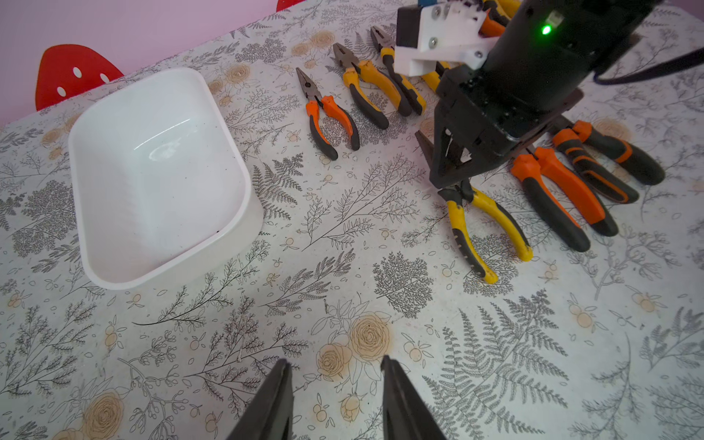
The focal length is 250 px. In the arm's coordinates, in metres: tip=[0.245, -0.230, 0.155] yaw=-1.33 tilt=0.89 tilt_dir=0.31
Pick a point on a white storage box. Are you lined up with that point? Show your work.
White storage box: at (85, 213)
Where the gripper would land, going straight down: (357, 355)
Gap right in the picture ≈ -0.255 m
Gap up in the picture ≈ 0.116 m
Picture right, in the arm's axes = (cos(yaw), sin(yaw)) = (cos(-1.33), sin(-1.33)) = (0.238, -0.971)
Picture up, in the arm's axes = (-sin(yaw), cos(yaw)) = (0.971, 0.238)
Move = gap right × picture right + gap up × picture up = -0.255 × (0.238, -0.971) + 0.116 × (0.971, 0.238) = (0.052, 0.275) m
New position = tip + move = (0.245, -0.230) + (0.052, 0.275) = (0.297, 0.045) m
Distance to move = √(0.052² + 0.275²) = 0.280 m
Lined up (within 0.02 m)? 0.280 ≥ 0.02, so no
